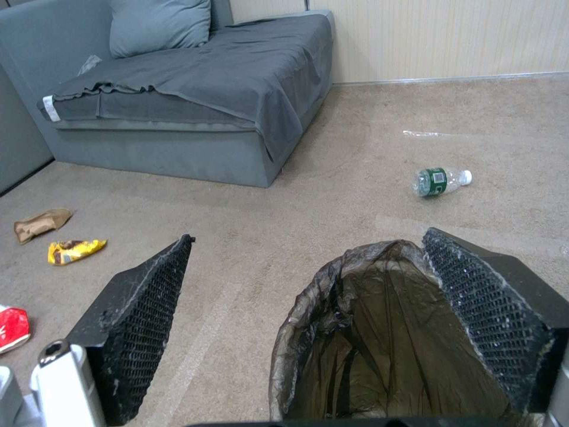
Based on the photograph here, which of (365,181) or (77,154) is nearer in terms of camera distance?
(365,181)

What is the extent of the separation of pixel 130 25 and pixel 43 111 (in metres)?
0.47

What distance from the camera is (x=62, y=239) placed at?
3.287 ft

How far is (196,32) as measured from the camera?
1.25 m

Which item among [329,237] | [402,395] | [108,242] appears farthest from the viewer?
[108,242]

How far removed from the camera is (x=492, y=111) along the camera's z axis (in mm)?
991

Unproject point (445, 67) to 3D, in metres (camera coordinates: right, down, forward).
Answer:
(0.699, -0.479, 1.207)

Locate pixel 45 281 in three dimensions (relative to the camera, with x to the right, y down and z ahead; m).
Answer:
(-0.709, 0.143, 0.866)

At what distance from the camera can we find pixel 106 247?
0.92 metres

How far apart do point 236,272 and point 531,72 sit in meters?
1.26

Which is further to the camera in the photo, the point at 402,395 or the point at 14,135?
the point at 14,135

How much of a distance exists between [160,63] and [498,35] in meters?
1.31

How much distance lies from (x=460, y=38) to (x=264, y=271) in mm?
1080

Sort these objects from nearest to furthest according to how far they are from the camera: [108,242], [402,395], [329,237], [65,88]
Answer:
[402,395] < [329,237] < [108,242] < [65,88]

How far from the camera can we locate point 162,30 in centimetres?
126.0

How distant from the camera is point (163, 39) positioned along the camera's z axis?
1.27m

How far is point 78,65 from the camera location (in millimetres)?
1417

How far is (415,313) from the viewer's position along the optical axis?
34.6cm

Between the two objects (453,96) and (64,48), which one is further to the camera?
(64,48)

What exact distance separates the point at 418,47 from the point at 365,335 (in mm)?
1163

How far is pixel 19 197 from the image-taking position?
128.5 centimetres

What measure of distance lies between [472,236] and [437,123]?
18.51 inches

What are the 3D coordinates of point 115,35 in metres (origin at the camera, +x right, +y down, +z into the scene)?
(-0.793, -0.662, 1.378)
